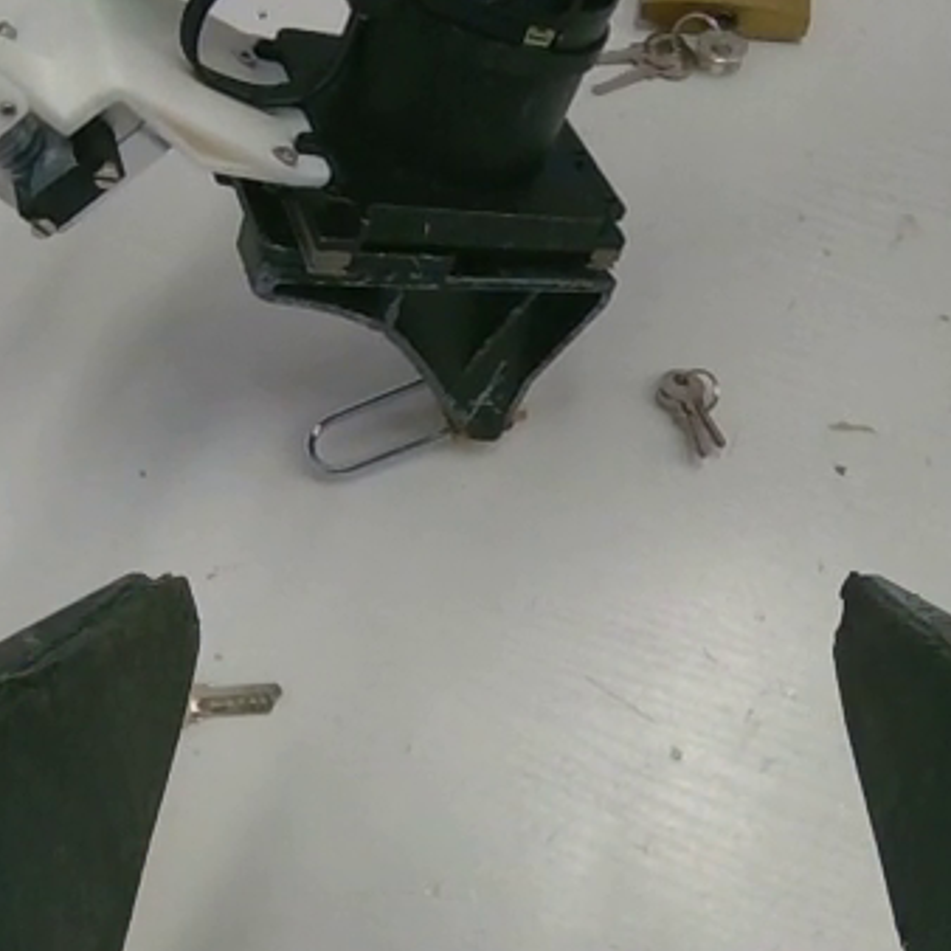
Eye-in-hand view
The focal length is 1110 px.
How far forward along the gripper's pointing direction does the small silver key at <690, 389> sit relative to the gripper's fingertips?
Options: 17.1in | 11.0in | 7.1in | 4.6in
7.1in
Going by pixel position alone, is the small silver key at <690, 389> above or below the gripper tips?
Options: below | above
above
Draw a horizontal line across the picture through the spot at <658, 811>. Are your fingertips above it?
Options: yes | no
yes
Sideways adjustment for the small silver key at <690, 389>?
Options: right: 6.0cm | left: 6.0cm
right: 6.0cm
